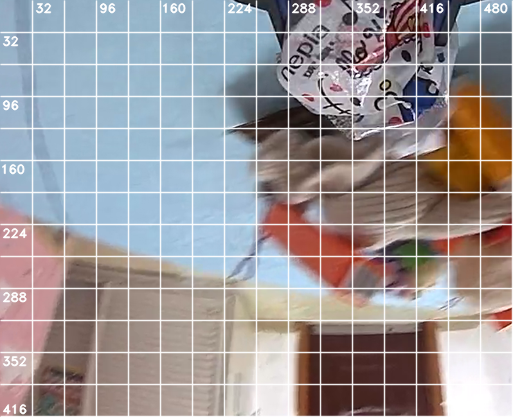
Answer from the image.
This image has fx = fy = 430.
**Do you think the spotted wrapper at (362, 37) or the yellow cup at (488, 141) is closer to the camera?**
the spotted wrapper

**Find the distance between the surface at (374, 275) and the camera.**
20 centimetres

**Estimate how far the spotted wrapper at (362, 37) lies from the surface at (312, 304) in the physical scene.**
241 centimetres

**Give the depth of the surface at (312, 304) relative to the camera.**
241 centimetres

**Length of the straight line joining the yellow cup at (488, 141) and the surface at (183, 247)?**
25 centimetres

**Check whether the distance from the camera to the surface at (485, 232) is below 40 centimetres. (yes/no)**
yes

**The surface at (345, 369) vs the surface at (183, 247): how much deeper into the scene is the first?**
217 centimetres

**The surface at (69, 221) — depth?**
35 centimetres

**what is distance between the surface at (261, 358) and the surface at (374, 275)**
259 centimetres

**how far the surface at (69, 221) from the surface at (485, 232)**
32 centimetres

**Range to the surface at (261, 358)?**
262 centimetres

